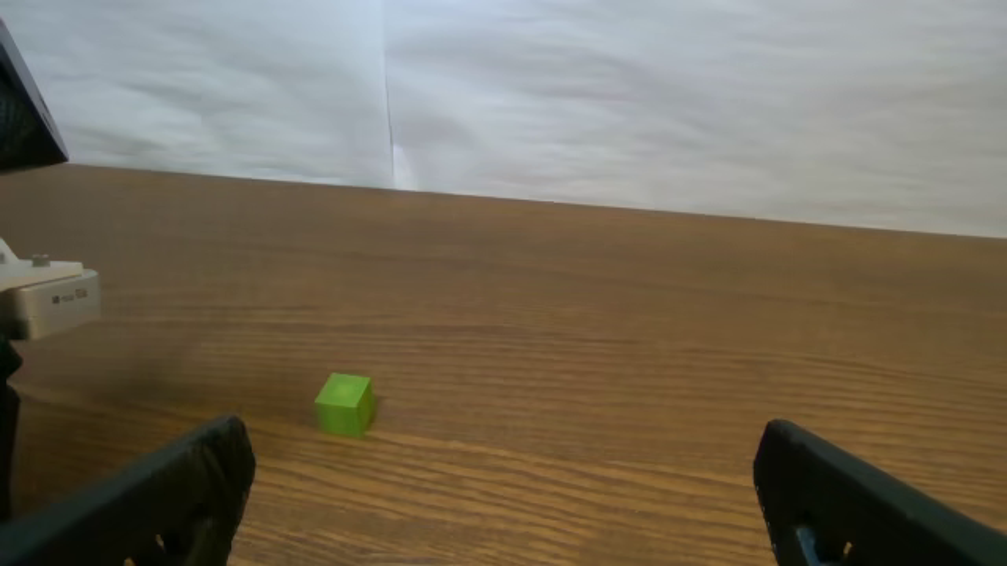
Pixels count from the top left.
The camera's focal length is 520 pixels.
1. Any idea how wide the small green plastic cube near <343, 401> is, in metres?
Approx. 0.035 m.
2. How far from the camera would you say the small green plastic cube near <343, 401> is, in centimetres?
Approx. 30.5 cm.
